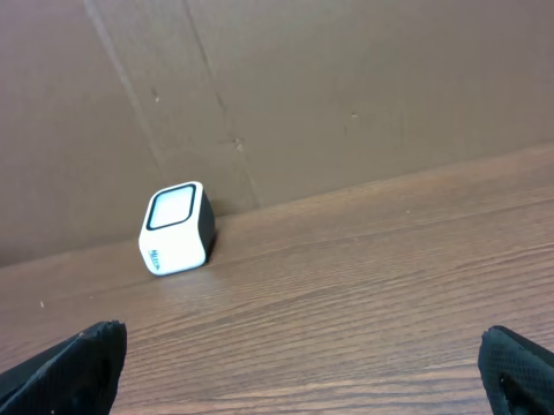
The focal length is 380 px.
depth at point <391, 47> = 20.6 in
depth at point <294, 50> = 21.4 in
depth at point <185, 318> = 17.4 in
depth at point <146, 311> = 19.0 in
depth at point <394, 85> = 21.5 in
